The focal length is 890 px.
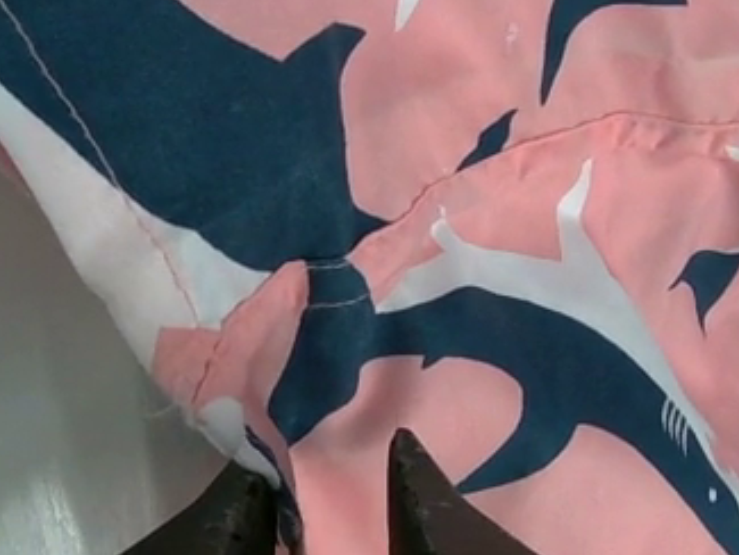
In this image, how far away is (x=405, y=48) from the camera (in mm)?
158

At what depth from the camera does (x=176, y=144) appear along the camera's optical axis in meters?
0.12

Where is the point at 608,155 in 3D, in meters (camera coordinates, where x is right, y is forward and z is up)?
(0.055, 0.209, 0.027)

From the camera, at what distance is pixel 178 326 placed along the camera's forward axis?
129 mm

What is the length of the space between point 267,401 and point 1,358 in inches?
1.79

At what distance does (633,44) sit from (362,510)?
113mm

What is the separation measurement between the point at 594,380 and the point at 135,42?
0.12m

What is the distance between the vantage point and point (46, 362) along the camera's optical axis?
0.15 m

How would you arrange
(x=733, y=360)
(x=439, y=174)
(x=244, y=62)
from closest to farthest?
1. (x=244, y=62)
2. (x=439, y=174)
3. (x=733, y=360)

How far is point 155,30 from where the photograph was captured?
12.4cm

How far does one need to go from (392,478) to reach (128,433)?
58mm

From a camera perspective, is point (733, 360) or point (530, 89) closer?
point (530, 89)

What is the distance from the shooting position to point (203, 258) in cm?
12.9

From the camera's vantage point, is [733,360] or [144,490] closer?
[144,490]

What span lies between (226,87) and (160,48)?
0.037 ft

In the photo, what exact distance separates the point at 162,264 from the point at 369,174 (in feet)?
0.15

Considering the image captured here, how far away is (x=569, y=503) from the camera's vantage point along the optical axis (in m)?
0.19

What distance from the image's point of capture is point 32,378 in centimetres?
15.2

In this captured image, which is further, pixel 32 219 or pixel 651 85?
pixel 651 85

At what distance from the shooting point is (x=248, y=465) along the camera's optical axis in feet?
0.43

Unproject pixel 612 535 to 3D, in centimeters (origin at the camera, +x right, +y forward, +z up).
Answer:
(5.4, 19.7, -5.8)

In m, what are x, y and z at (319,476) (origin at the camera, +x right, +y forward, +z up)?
(-0.009, 0.154, -0.035)

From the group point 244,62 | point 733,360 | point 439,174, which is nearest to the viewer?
point 244,62
